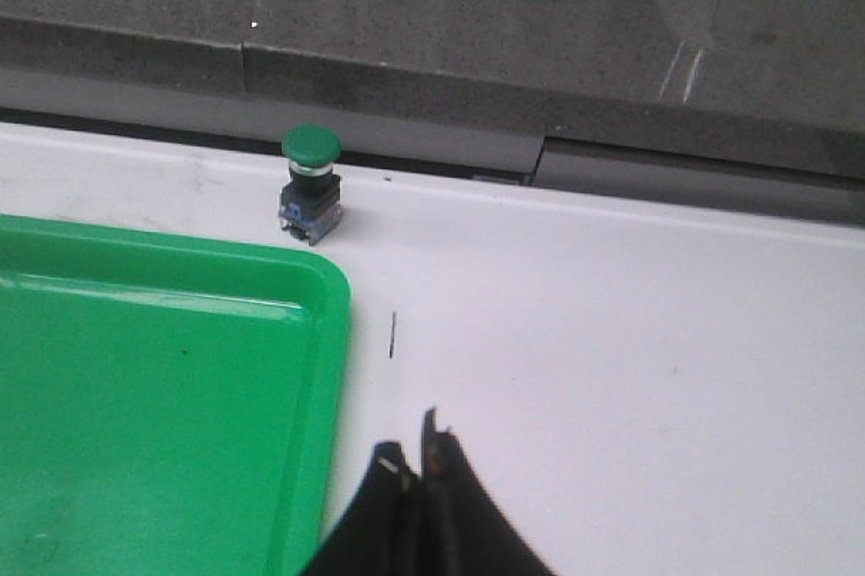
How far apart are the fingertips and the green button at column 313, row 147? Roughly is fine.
36 centimeters
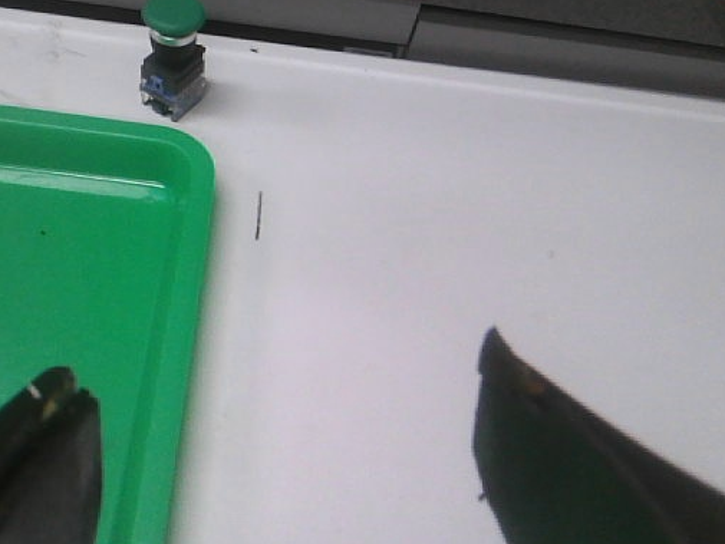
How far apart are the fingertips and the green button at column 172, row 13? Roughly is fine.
35 centimeters
